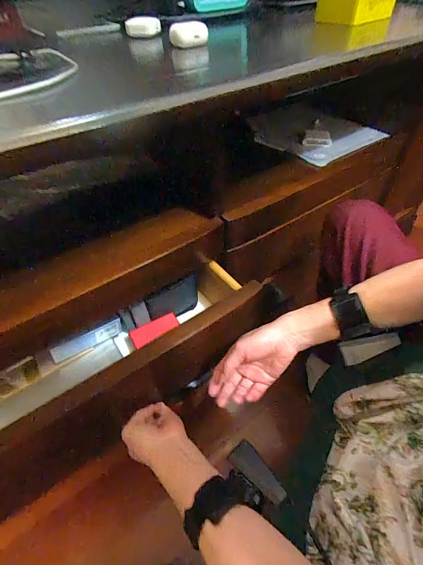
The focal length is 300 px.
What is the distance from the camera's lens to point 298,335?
0.39m

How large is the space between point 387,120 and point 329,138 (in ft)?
0.54

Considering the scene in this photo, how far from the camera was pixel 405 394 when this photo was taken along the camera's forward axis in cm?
34.9

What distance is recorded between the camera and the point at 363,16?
526mm

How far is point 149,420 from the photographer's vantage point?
1.291ft

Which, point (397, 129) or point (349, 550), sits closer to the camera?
point (349, 550)

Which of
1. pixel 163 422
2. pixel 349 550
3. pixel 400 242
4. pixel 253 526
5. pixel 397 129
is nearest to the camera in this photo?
pixel 253 526

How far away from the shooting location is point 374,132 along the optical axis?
26.39 inches

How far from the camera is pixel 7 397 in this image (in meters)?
0.44

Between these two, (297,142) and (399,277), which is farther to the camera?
(297,142)

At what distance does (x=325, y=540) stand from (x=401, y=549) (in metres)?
0.09

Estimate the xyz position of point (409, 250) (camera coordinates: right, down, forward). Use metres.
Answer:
(0.318, -0.051, 0.482)

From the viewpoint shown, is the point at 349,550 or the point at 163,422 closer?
the point at 349,550

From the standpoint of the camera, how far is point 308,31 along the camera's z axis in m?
0.69

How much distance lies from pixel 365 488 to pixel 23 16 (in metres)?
0.83

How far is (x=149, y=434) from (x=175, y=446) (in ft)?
0.12

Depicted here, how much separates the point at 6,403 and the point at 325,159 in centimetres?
70.1

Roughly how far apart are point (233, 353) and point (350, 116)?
61.3cm

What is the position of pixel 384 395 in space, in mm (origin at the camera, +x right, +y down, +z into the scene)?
(213, 139, 369)

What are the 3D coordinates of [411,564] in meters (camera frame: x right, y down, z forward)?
(0.173, 0.244, 0.259)

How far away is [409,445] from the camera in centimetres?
31.2

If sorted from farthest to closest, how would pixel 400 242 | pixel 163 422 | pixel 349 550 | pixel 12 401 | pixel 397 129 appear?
1. pixel 397 129
2. pixel 400 242
3. pixel 12 401
4. pixel 163 422
5. pixel 349 550

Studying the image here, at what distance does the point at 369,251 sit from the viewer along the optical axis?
0.51m
